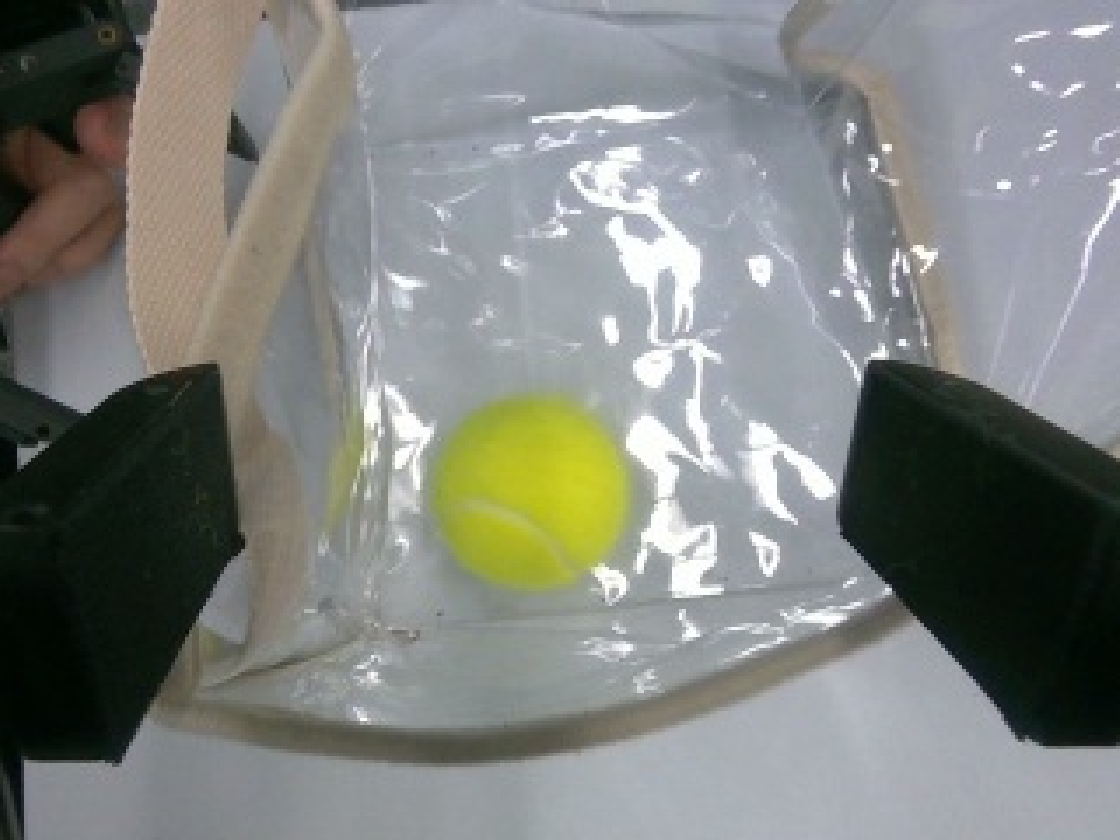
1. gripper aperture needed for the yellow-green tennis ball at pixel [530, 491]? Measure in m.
around 0.075 metres
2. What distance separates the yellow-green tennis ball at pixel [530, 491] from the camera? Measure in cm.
around 29.0 centimetres
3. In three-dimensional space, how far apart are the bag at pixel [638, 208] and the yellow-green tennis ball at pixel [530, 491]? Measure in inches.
around 5.0 inches
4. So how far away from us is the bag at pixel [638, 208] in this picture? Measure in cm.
around 31.7 centimetres
